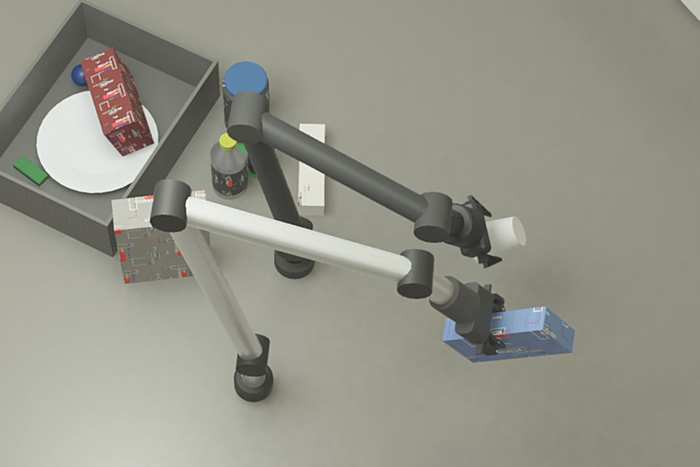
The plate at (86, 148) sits 2.96m from the camera.
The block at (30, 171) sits 2.92m from the camera.
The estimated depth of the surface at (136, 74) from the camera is 3.05m.
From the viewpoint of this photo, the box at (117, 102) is 2.87m away.
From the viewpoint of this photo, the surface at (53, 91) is 3.02m away.
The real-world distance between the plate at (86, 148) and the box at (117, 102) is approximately 0.14m.
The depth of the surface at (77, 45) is 3.05m.
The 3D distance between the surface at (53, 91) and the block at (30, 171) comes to 0.19m.
